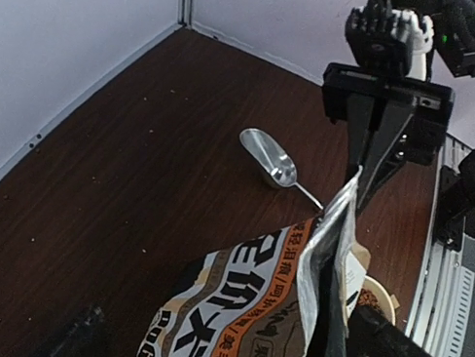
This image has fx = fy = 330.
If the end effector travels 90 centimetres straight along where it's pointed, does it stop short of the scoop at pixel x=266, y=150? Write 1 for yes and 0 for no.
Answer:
0
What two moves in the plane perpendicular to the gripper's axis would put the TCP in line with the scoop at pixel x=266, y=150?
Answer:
6.0 centimetres right and 11.8 centimetres down
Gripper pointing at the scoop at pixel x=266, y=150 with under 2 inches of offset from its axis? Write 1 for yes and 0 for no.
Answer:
0
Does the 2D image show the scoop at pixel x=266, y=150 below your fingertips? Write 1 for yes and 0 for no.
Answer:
0
